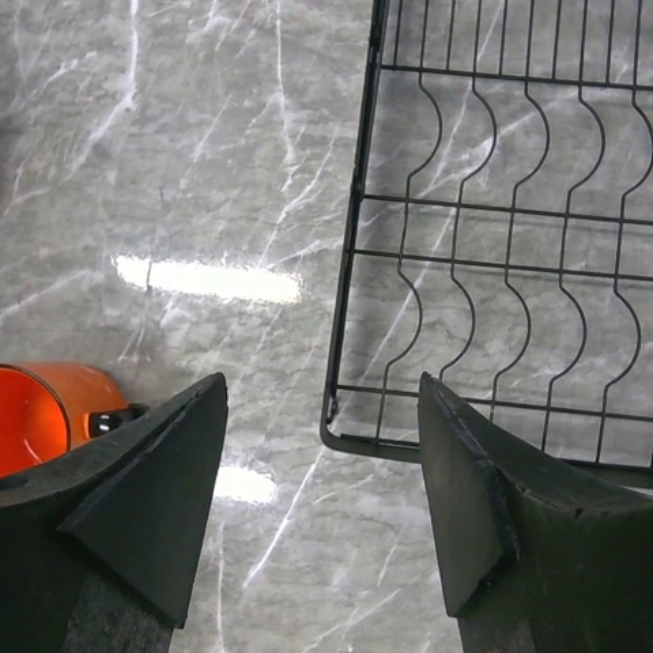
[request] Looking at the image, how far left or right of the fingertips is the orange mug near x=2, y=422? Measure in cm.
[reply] left by 21.6 centimeters
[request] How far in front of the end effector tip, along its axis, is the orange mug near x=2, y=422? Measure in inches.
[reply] 3.5 inches
